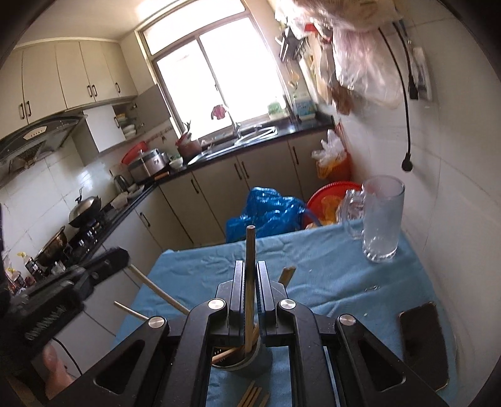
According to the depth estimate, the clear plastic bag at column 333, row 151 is 925 mm from the camera.
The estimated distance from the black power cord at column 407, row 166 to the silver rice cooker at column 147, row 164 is 1638 mm.
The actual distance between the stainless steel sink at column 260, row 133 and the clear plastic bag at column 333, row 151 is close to 694 mm.
